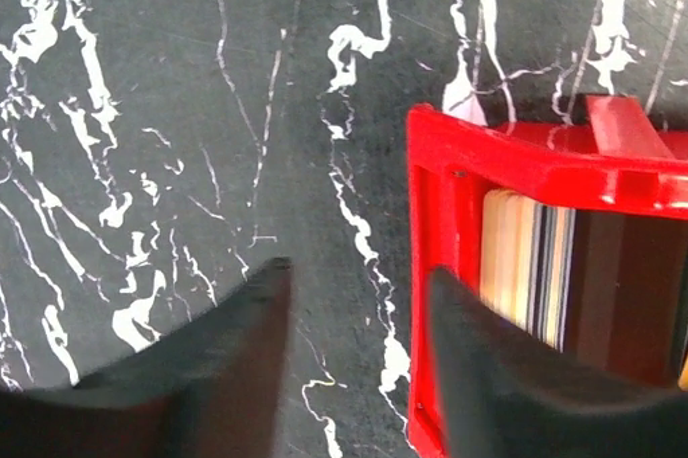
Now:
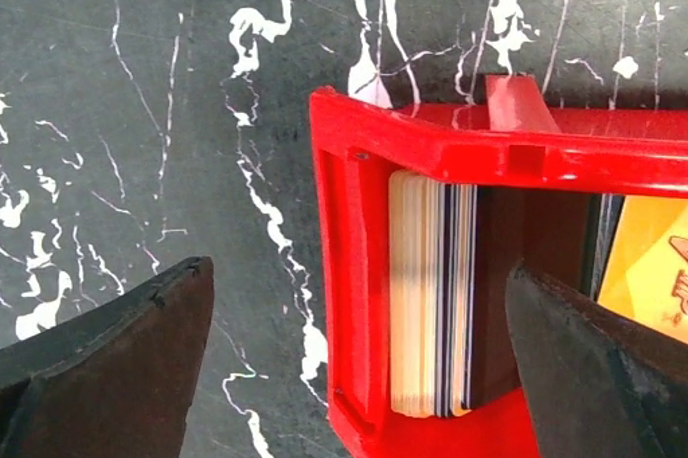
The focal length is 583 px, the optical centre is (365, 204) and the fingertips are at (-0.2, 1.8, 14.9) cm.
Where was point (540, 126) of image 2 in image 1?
[649, 151]
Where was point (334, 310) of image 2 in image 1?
[420, 324]
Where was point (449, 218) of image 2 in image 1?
[544, 239]
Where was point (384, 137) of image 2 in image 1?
[486, 157]
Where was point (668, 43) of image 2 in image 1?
out of view
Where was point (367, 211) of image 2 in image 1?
[461, 229]
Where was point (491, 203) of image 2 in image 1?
[588, 226]
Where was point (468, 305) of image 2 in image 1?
[559, 329]
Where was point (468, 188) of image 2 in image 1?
[565, 210]
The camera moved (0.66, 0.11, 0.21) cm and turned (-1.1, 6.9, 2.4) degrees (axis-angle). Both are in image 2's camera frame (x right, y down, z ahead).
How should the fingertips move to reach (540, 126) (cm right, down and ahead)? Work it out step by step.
Match in image 1: (649, 151)
Lens distortion: small
Without the rotation = (649, 151) rotated by (1.1, -6.9, -2.4) degrees = (565, 133)
Shift in x = 565 - 540 = 25 px
Pixels from centre = 565 - 365 = 200 px
Depth = (focal length × move right - pixels from centre × move ahead) / shift = (583 × 0.66 - 200 × 0.21) / 25 = (384.78 - 42) / 25 = 342.78 / 25 = 13.7 cm
Right of the camera = (x - centre x) × depth / focal length = (540 - 365) × 13.7 / 583 = 4.1 cm
Down from the camera = (y - centre y) × depth / focal length = (126 - 204) × 13.7 / 583 = -1.8 cm
From the fingertips = (right, down, depth) - fingertips = (4.1, -1.8, 13.7) - (-0.2, 1.8, 14.9) = (4.3, -3.6, -1.2) cm
Would the fingertips close on that exact spot? no
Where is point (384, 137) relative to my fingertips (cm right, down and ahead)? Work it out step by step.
Match in image 1: (486, 157)
Lens distortion: small
Without the rotation = (486, 157) rotated by (1.1, -6.9, -2.4) degrees = (412, 143)
Shift in x = 412 - 384 = 28 px
Pixels from centre = 412 - 365 = 47 px
Depth = (focal length × move right - pixels from centre × move ahead) / shift = (583 × 0.66 - 47 × 0.21) / 28 = (384.78 - 9.87) / 28 = 374.91 / 28 = 13.4 cm
Right of the camera = (x - centre x) × depth / focal length = (384 - 365) × 13.4 / 583 = 0.4 cm
Down from the camera = (y - centre y) × depth / focal length = (137 - 204) × 13.4 / 583 = -1.5 cm
From the fingertips = (right, down, depth) - fingertips = (0.4, -1.5, 13.4) - (-0.2, 1.8, 14.9) = (0.6, -3.3, -1.5) cm
Would the fingertips close on that exact spot? no
